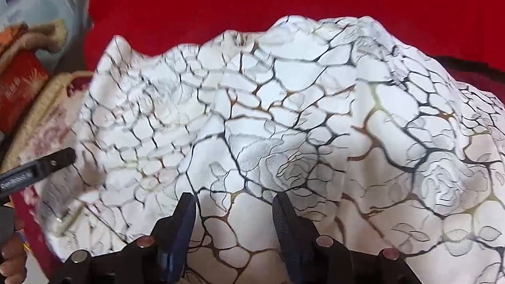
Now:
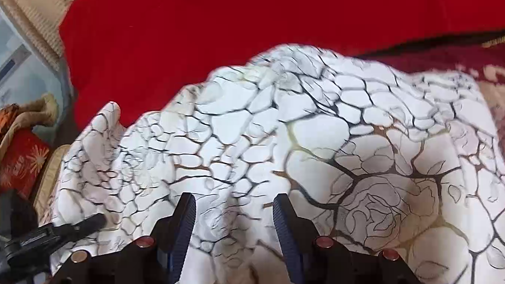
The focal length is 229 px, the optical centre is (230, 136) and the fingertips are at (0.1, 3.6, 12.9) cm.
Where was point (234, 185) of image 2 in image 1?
[308, 132]
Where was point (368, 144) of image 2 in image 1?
[436, 124]
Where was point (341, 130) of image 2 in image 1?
[412, 105]
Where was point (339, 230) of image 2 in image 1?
[415, 194]
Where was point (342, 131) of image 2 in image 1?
[413, 106]
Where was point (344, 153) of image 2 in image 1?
[416, 126]
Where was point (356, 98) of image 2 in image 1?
[423, 82]
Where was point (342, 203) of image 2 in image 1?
[418, 169]
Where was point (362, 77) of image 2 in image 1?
[426, 67]
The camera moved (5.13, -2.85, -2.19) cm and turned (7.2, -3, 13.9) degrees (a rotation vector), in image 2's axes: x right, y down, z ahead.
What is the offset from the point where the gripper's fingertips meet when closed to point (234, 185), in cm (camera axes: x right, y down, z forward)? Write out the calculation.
Same point in image 1: (308, 132)
Lens distortion: small
Without the rotation = (308, 132) rotated by (-7.2, 3, -13.9) degrees = (322, 140)
Shift in x = 322 - 234 = 88 px
Pixels from centre = 322 - 230 = 92 px
Depth = (focal length * move right - pixels from centre * move ahead) / shift = (229 * 5.13 - 92 * (-2.19)) / 88 = (1174.77 - (-201.48)) / 88 = 1376.25 / 88 = 15.6 cm
Right of the camera = (x - centre x) * depth / focal length = (234 - 230) * 15.6 / 229 = 0.3 cm
Down from the camera = (y - centre y) * depth / focal length = (185 - 136) * 15.6 / 229 = 3.3 cm
From the fingertips = (right, down, depth) - fingertips = (0.3, 3.3, 15.6) - (0.1, 3.6, 12.9) = (0.2, -0.3, 2.7) cm
Between the fingers? no
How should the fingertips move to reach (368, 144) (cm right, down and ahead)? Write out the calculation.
Same point in image 1: (436, 124)
Lens distortion: too large to triangulate
Depth: about 13.2 cm
Right of the camera: about 9.1 cm
Down from the camera: about 0.5 cm
From the fingertips = (right, down, depth) - fingertips = (9.1, 0.5, 13.2) - (0.1, 3.6, 12.9) = (9.0, -3.1, 0.3) cm
Between the fingers? no
